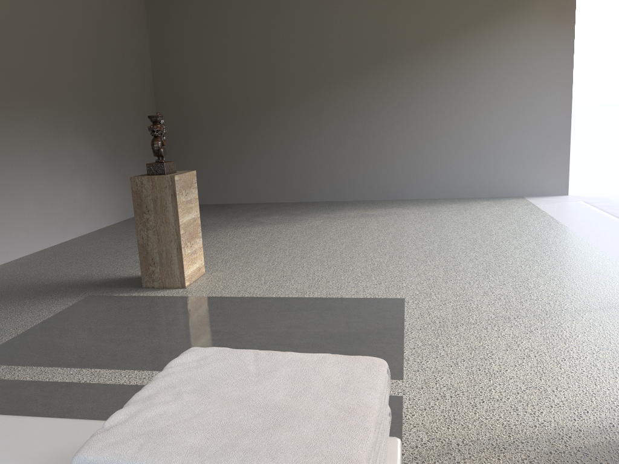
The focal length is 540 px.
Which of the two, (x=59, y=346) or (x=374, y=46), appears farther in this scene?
(x=374, y=46)

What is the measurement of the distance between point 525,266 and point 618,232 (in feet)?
4.31

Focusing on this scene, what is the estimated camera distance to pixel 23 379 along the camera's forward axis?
2172mm

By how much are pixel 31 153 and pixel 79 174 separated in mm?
676

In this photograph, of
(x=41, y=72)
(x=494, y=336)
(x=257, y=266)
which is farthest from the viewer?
(x=41, y=72)

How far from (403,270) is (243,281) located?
1.02 metres

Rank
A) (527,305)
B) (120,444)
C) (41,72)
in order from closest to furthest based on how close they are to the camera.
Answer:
(120,444)
(527,305)
(41,72)

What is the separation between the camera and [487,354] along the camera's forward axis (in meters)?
2.18

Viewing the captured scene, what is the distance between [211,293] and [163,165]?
0.83m

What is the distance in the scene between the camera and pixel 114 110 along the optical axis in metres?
5.84

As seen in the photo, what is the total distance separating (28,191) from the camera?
14.7 feet

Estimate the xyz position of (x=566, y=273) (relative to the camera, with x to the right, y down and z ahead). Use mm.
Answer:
(1530, 282, 3196)

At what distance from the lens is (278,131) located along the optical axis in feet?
21.5

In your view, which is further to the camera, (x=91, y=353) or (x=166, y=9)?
(x=166, y=9)

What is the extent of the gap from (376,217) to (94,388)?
3.70m

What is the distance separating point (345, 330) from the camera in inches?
98.7

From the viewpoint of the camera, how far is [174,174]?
327 centimetres

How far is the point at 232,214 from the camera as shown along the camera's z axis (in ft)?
19.8

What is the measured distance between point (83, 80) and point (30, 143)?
42.0 inches

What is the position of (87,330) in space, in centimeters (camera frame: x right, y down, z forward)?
(-111, 52, 268)

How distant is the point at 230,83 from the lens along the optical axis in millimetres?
6552

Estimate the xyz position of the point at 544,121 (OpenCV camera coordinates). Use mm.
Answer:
(2631, -1176, 6004)

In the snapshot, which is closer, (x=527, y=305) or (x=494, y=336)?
(x=494, y=336)
